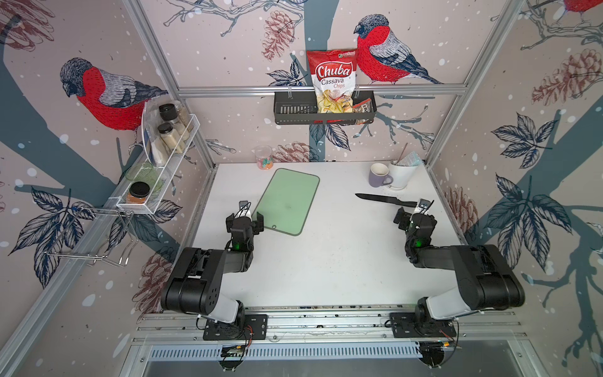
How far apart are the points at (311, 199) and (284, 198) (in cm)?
12.8
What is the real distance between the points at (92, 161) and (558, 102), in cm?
126.1
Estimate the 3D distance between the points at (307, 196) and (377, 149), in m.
0.47
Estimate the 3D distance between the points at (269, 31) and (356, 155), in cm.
70.5
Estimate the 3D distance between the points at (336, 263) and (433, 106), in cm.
82.0
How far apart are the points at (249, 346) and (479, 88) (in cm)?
125.9
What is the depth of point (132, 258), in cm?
63.0
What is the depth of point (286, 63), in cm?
89.6
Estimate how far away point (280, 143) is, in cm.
120.0
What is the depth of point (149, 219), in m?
0.82
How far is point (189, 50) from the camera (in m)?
0.85
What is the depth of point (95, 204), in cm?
61.5
